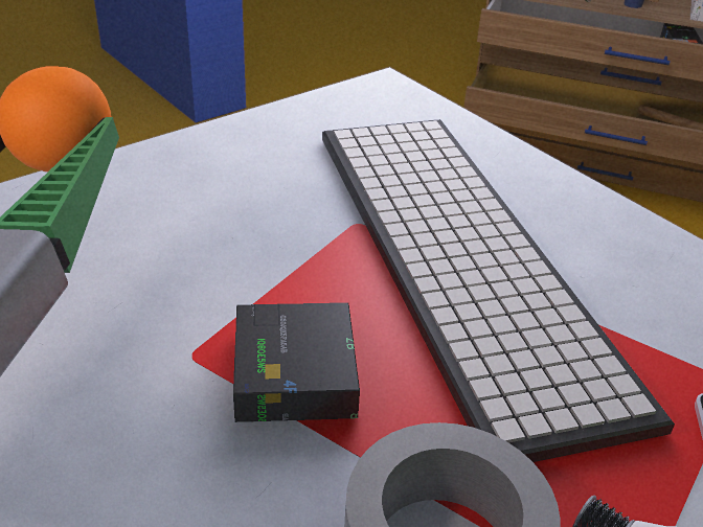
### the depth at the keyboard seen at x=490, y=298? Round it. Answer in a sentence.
That's 63 cm.

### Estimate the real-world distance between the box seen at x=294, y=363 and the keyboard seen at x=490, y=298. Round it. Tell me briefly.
Roughly 17 cm in a straight line.

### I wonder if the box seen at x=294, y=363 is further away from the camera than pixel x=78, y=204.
Yes.

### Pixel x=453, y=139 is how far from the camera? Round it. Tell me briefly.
Estimated at 83 cm.

